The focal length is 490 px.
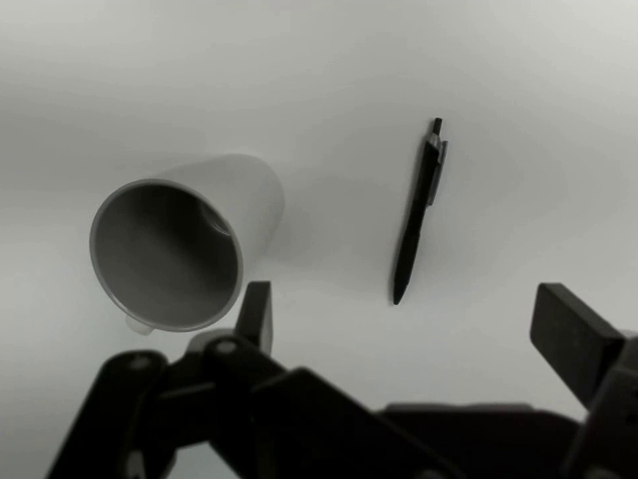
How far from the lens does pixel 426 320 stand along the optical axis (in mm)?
381

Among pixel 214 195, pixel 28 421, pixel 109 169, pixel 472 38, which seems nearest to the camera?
pixel 214 195

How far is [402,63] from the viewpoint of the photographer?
324 millimetres

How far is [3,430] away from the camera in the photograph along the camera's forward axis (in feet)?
1.585

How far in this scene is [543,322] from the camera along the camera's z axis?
15.5 centimetres

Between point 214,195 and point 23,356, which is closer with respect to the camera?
point 214,195

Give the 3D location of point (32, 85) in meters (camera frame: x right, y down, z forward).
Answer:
(-0.214, -0.115, 0.364)

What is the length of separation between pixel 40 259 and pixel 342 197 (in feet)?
0.864

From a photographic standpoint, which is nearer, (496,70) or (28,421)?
(496,70)

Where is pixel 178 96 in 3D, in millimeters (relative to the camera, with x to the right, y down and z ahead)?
(-101, -103, 351)

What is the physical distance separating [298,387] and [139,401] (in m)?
0.031

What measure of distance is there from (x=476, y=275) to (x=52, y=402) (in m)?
0.405

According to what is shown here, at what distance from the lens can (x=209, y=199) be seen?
0.238 m

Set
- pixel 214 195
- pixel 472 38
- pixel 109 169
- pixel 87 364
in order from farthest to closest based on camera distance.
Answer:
pixel 87 364 > pixel 109 169 > pixel 472 38 > pixel 214 195

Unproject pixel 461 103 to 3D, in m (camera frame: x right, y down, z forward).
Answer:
(0.095, -0.091, 0.327)

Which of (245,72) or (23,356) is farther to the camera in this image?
(23,356)

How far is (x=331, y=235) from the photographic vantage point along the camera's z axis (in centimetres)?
36.9

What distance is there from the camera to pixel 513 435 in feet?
0.293

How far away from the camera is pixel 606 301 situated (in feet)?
1.168

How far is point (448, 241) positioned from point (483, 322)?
0.235 ft

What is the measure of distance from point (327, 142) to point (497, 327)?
191 millimetres

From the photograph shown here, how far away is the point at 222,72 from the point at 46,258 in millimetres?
222

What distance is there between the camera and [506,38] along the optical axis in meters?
0.310
